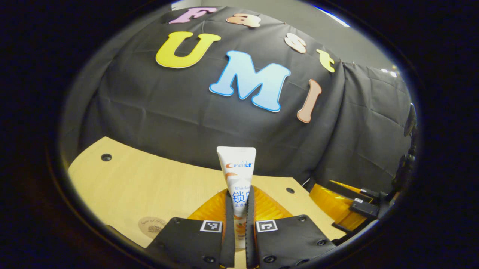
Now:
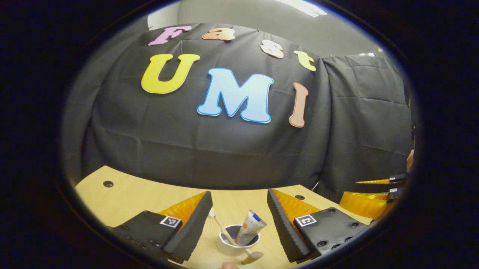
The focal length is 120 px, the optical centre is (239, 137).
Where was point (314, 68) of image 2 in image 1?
[333, 70]
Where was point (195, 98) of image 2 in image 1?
[209, 76]
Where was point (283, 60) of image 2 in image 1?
[304, 56]
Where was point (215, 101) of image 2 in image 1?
[229, 82]
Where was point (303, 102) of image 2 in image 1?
[314, 99]
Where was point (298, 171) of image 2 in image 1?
[294, 164]
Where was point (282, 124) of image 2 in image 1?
[290, 116]
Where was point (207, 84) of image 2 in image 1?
[224, 65]
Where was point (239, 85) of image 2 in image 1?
[256, 71]
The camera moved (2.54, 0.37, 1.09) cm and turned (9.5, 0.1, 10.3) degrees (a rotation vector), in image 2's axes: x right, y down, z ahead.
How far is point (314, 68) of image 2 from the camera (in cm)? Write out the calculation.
Same point in image 1: (333, 70)
Lens distortion: too large to triangulate
Depth ≈ 77.3 cm
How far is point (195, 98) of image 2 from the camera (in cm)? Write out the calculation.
Same point in image 1: (209, 76)
Lens distortion: too large to triangulate
Depth ≈ 57.5 cm
